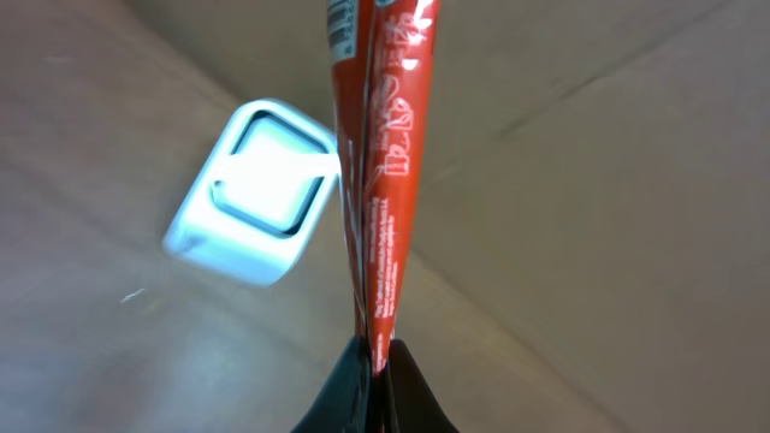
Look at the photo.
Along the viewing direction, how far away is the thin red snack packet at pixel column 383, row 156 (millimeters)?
Approx. 80mm.
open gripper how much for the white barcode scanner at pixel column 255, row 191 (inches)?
Approx. 3.6in.
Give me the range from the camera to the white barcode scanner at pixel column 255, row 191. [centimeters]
Approx. 28.8cm.
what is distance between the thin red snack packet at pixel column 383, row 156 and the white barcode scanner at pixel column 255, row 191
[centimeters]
Approx. 22.8cm.
